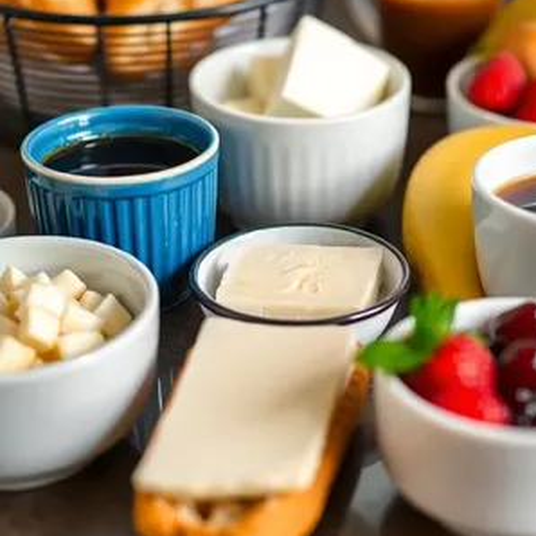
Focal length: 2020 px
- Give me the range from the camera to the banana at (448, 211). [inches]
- 36.0 in.
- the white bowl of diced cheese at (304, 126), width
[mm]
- 103 mm.
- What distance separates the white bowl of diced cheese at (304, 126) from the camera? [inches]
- 37.0 in.
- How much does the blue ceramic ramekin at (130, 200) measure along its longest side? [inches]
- 3.6 in.
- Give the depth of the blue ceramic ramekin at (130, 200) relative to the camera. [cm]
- 87.8 cm.
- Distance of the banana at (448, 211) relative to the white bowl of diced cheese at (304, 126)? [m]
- 0.080 m.
